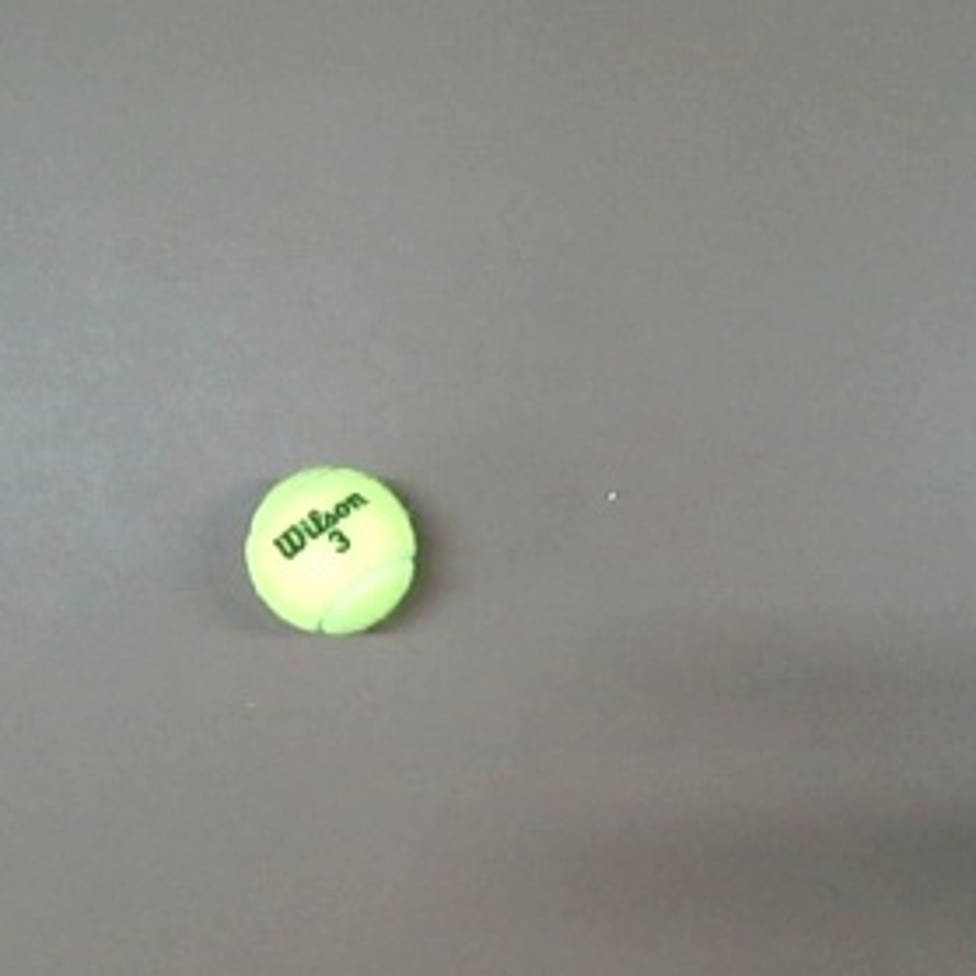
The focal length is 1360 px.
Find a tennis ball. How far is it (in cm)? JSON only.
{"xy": [334, 529], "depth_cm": 53.3}
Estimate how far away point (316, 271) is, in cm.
58.1
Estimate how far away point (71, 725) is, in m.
0.60
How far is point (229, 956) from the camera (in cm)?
61.0
